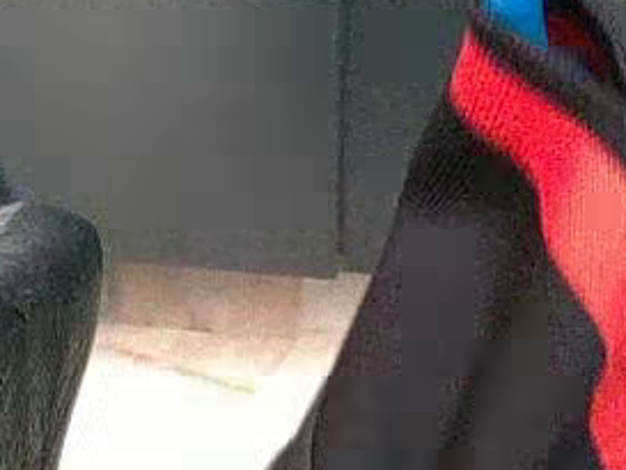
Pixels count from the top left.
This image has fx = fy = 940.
Camera-to-black-and-red garment at pixel (x=512, y=397) range?
11.3 centimetres
Tell me the distance from the viewpoint to the spot at (x=592, y=260).
10.4 centimetres
Farther one, the spot at (x=97, y=60) or the spot at (x=581, y=322)?
the spot at (x=97, y=60)
Need to know the nearer one: the spot at (x=569, y=205) or the spot at (x=372, y=370).
the spot at (x=569, y=205)
